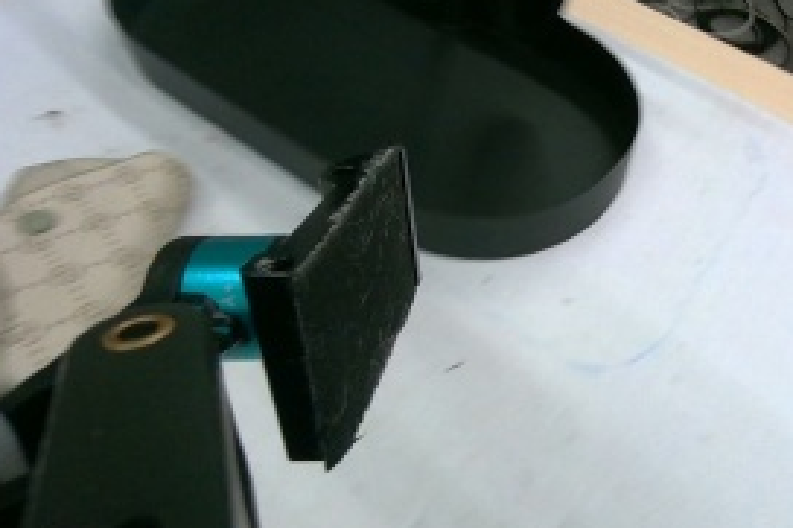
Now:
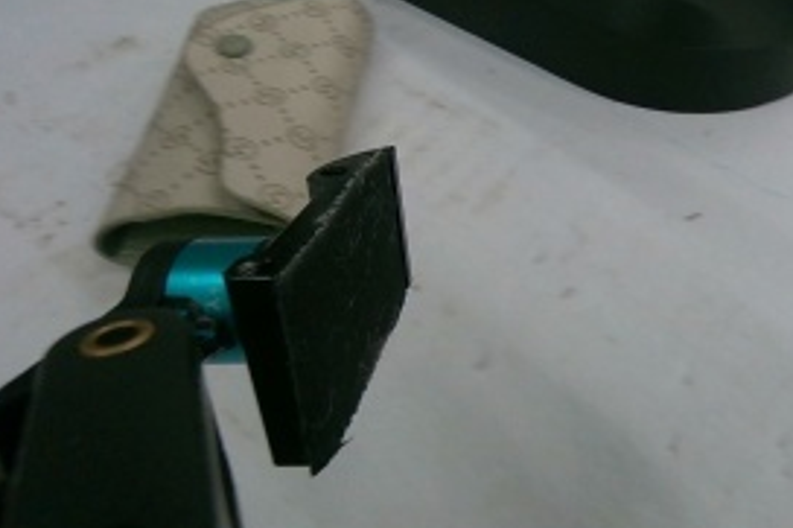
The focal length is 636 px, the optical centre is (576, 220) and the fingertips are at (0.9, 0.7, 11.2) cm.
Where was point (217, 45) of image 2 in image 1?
[21, 220]
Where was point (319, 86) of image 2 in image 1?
[118, 257]
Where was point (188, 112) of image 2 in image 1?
out of view
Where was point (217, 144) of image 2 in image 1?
[3, 327]
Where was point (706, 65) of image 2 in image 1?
[512, 210]
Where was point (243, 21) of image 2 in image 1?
[51, 193]
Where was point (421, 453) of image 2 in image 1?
out of view
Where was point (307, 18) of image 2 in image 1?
[117, 186]
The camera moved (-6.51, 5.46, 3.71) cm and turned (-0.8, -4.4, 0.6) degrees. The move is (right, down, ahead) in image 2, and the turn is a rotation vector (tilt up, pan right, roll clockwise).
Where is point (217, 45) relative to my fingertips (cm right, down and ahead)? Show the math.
Same point in image 1: (21, 220)
Lens distortion: small
With the camera's turn undone = (21, 220) rotated by (0.8, 4.4, -0.6) degrees = (102, 217)
Parallax in y = 217 - 45 = 172 px
Pixels from centre = 217 - 220 = -3 px
Depth = (focal length · move down - pixels from centre · move ahead) / parallax = (636 · 5.46 - (-3) · 3.71) / 172 = (3472.56 - (-11.13)) / 172 = 3483.69 / 172 = 20.3 cm
Right of the camera = (x - centre x) · depth / focal length = (217 - 576) · 20.3 / 636 = -11.5 cm
Down from the camera = (y - centre y) · depth / focal length = (45 - 220) · 20.3 / 636 = -5.6 cm
Offset = (right, down, depth) - fingertips = (-11.5, -5.6, 20.3) - (0.9, 0.7, 11.2) = (-12.4, -6.3, 9.1) cm
Would the fingertips close on that exact spot? no
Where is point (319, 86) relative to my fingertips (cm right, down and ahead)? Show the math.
Same point in image 1: (118, 257)
Lens distortion: small
With the camera's turn undone = (118, 257) rotated by (0.8, 4.4, -0.6) degrees = (189, 251)
Parallax in y = 251 - 86 = 165 px
Pixels from centre = 251 - 220 = 31 px
Depth = (focal length · move down - pixels from centre · move ahead) / parallax = (636 · 5.46 - 31 · 3.71) / 165 = (3472.56 - 115.01) / 165 = 3357.55 / 165 = 20.3 cm
Right of the camera = (x - centre x) · depth / focal length = (319 - 576) · 20.3 / 636 = -8.2 cm
Down from the camera = (y - centre y) · depth / focal length = (86 - 220) · 20.3 / 636 = -4.3 cm
Offset = (right, down, depth) - fingertips = (-8.2, -4.3, 20.3) - (0.9, 0.7, 11.2) = (-9.1, -5.0, 9.1) cm
Would the fingertips close on that exact spot? no
